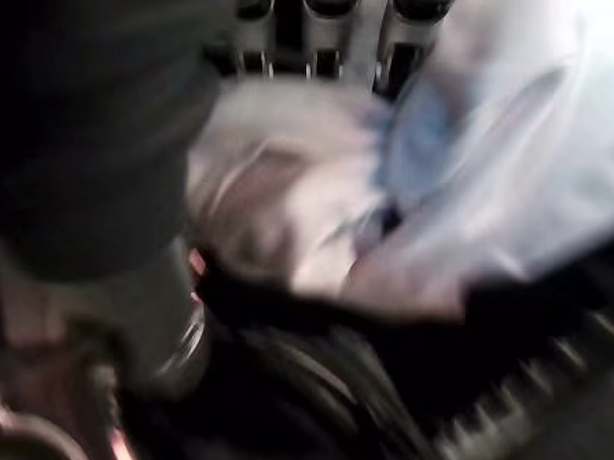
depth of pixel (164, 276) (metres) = 0.098
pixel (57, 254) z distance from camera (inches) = 3.3
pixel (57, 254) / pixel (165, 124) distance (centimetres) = 3.8
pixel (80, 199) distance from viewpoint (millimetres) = 74
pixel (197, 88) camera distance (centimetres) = 7.2
